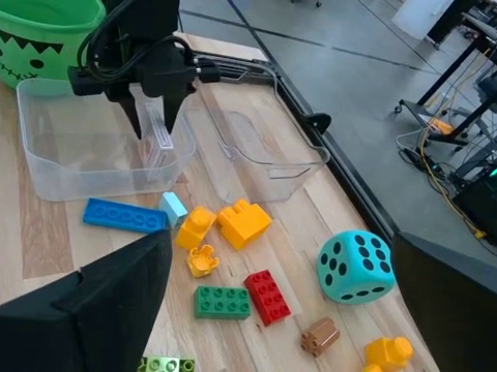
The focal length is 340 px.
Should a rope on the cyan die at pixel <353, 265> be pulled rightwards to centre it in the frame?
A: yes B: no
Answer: B
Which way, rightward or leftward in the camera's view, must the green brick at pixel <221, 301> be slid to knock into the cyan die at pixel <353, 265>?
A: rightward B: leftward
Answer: A
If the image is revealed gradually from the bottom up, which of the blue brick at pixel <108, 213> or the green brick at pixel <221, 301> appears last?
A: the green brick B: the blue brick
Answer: B
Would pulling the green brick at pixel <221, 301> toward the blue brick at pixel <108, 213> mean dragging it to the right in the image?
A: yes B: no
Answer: B
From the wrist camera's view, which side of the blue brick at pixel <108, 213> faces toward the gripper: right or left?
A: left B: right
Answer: B
